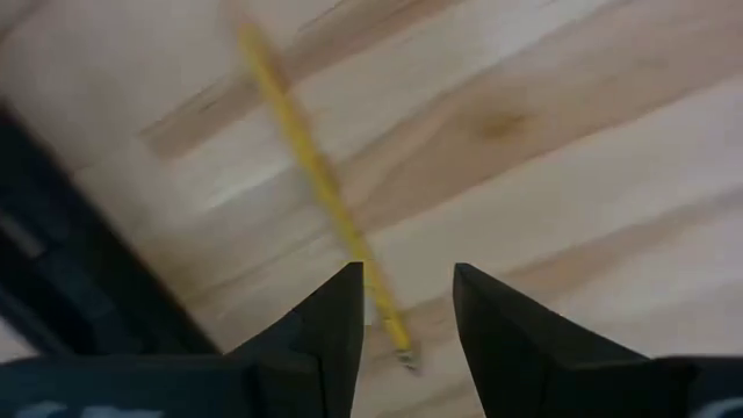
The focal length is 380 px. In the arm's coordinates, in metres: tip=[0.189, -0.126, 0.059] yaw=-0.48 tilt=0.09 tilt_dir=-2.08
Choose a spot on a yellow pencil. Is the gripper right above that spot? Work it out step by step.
Yellow pencil: at (304, 157)
Going straight down, the gripper lands at: (397, 187)
Error right in the image ≈ -0.042 m
Error up in the image ≈ 0.015 m
Image right, in the arm's axes = (cos(yaw), sin(yaw)) = (cos(-0.48), sin(-0.48)) = (0.887, -0.462)
Image up, in the arm's axes = (-sin(yaw), cos(yaw)) = (0.462, 0.887)
Move = error right · image right + error up · image up = -0.042 · (0.887, -0.462) + 0.015 · (0.462, 0.887) = (-0.030, 0.033) m
Goal = tip + move = (0.189, -0.126) + (-0.030, 0.033) = (0.159, -0.093) m
Distance to move = √((-0.030)² + 0.033²) = 0.045 m
Lined up (within 0.02 m)? 0.045 ≥ 0.02, so no
